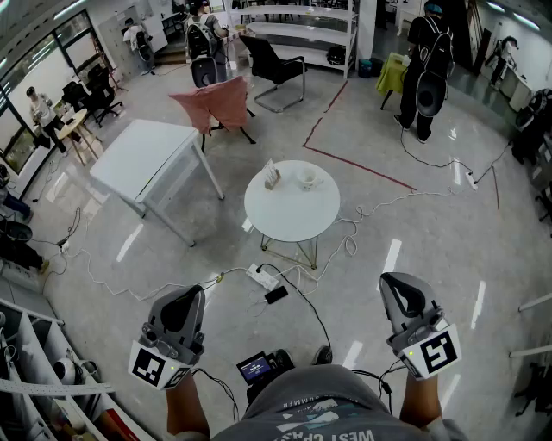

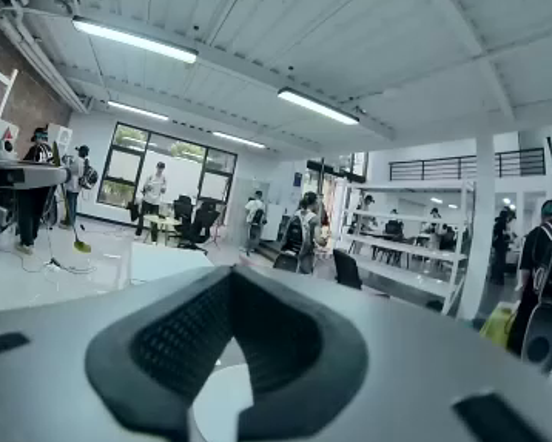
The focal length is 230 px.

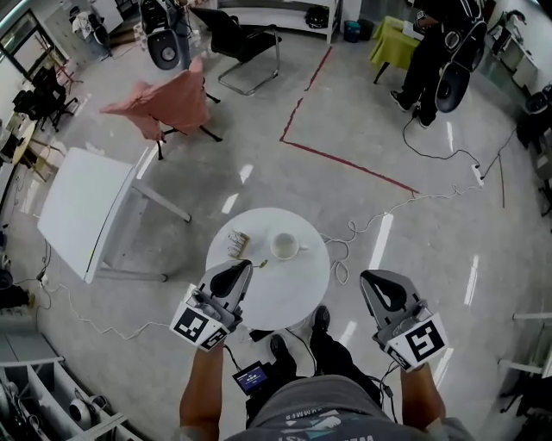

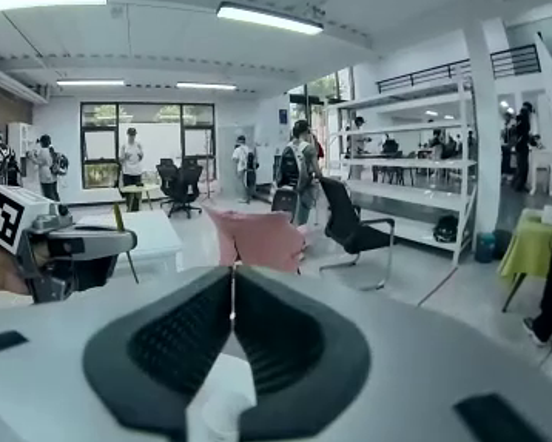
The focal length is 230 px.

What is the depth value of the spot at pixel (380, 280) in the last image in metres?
2.17 metres.
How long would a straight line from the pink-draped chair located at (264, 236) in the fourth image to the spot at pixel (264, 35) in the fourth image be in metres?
2.81 metres.
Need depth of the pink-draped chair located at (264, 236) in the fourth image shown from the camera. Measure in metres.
1.45 metres.
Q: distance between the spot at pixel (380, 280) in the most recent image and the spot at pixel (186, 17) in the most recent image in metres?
3.44 metres.
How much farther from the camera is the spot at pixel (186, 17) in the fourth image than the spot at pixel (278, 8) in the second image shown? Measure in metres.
0.61 metres.
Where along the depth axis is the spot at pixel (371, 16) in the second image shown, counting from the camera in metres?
1.23 metres.
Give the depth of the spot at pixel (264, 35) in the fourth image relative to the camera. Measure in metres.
2.55 metres.
